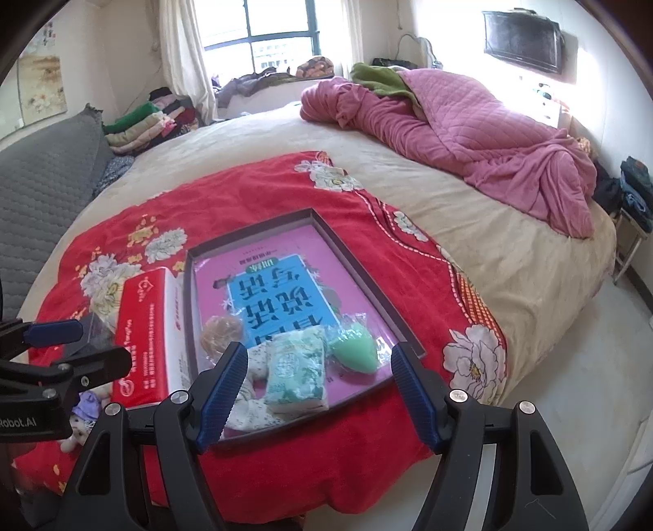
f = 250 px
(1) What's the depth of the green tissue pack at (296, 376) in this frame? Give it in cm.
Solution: Approx. 19.7 cm.
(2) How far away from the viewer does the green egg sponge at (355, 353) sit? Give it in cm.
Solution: Approx. 22.8 cm.
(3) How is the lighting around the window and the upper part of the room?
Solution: Very bright, slightly overexposed.
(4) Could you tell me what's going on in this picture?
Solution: A robot or hand-held device with black gripper jaws is looking over a bed in a bright bedroom. A shallow tray holding a few small wrapped items sits on a red floral blanket, next to a red box. Behind it are a rumpled pink quilt, a pile of folded clothes, a window and a wall-mounted TV.
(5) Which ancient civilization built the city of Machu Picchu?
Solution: Machu Picchu was built by the Inca in the 15th century.
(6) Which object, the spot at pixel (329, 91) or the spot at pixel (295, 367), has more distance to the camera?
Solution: The spot at pixel (329, 91).
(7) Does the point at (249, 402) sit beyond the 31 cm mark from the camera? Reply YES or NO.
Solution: NO.
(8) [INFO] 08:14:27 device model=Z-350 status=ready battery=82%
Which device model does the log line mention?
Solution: The log line mentions model Z-350.
